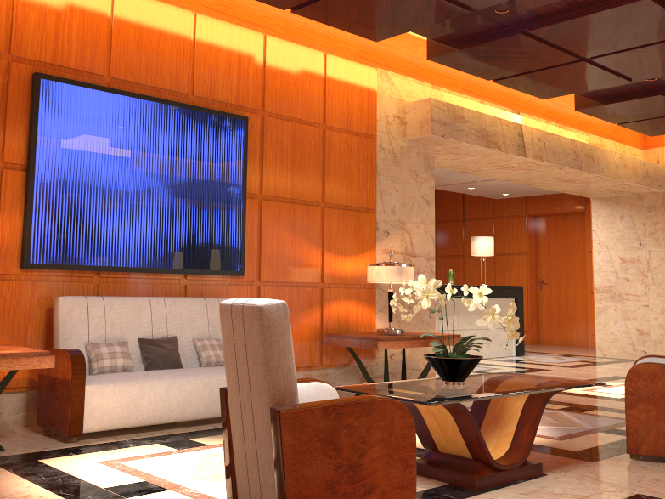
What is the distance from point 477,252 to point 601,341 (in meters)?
2.76

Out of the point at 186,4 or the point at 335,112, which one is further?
the point at 335,112

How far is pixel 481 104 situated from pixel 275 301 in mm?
7359

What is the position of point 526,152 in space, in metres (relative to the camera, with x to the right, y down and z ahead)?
(2.48, -1.24, 9.63)

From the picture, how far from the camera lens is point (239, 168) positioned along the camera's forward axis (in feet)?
22.1

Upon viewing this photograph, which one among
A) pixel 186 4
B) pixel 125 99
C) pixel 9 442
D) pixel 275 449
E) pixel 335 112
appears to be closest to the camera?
pixel 275 449

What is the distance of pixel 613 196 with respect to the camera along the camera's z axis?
13187 millimetres

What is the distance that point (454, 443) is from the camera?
4.18 m

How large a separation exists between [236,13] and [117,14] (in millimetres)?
1268

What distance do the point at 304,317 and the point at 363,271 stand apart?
3.11 ft

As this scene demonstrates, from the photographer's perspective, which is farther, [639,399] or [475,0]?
[475,0]

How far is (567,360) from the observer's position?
12.1 meters

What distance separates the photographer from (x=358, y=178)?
7898mm

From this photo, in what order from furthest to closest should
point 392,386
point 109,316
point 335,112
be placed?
point 335,112 > point 109,316 > point 392,386

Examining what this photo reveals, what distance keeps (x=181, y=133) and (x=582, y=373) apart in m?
6.48

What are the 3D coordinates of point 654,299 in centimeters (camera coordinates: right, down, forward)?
(528, 81, 1264)

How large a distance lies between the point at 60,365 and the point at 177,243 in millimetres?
1589

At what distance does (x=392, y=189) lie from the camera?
834 cm

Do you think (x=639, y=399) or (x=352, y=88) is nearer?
(x=639, y=399)

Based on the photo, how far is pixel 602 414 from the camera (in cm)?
664

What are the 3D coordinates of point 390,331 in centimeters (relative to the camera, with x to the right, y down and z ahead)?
(54, 77, 715)

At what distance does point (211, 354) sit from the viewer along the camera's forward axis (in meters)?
5.95

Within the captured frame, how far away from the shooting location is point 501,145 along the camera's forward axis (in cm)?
923
